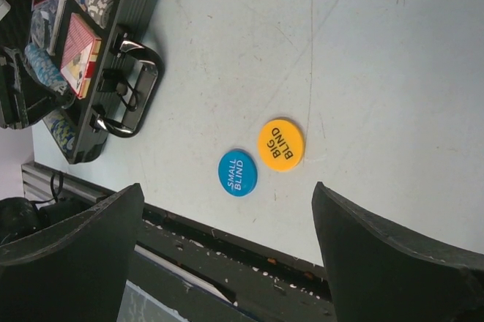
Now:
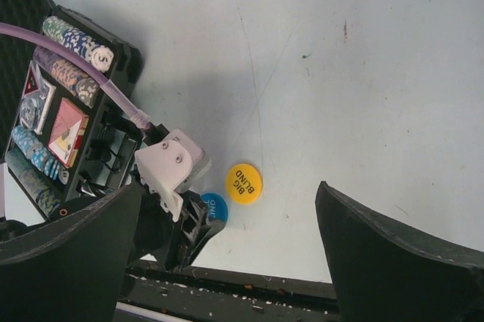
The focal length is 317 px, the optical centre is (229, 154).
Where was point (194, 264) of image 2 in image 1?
[213, 225]
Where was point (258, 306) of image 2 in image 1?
[280, 286]
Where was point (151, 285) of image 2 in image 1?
[167, 236]
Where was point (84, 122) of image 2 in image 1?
[96, 46]
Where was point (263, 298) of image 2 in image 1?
[288, 279]
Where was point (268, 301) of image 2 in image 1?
[292, 285]
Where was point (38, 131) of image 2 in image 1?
[50, 51]
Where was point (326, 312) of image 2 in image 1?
hidden
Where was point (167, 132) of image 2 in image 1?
moved
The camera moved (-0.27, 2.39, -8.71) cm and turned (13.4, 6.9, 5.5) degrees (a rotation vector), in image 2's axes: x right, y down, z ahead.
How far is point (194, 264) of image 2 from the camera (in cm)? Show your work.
Match in image 1: (213, 225)
Lens distortion: small
Without the rotation = (213, 225) rotated by (-13.4, -6.9, -5.5) degrees = (183, 314)
Parallax in y = 314 − 264 = 50 px
Pixels from centre = 314 − 154 = 160 px
Depth = (focal length × move down − pixels from centre × move ahead) ÷ parallax = (317 × 2.39 − 160 × (-8.71)) ÷ 50 = (757.63 − (-1393.6)) ÷ 50 = 2151.23 ÷ 50 = 43.0 cm
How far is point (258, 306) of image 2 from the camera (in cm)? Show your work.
Match in image 1: (280, 286)
Lens distortion: small
Without the rotation = (280, 286) rotated by (-13.4, -6.9, -5.5) degrees = (263, 377)
Parallax in y = 377 − 306 = 71 px
Pixels from centre = 377 − 154 = 223 px
Depth = (focal length × move down − pixels from centre × move ahead) ÷ parallax = (317 × 2.39 − 223 × (-8.71)) ÷ 71 = (757.63 − (-1942.33)) ÷ 71 = 2699.96 ÷ 71 = 38.0 cm
